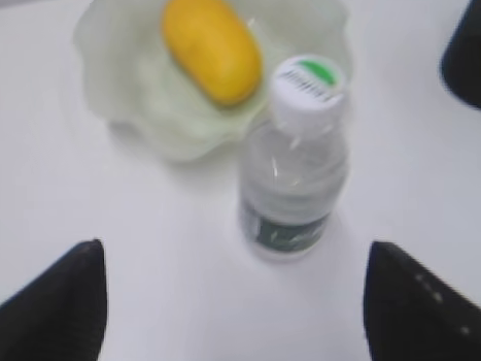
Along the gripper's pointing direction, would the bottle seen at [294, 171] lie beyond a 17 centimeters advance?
no
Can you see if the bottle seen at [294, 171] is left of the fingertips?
no
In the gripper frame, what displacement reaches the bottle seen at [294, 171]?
right: 3.2 centimeters, down: 2.7 centimeters, forward: 13.0 centimeters
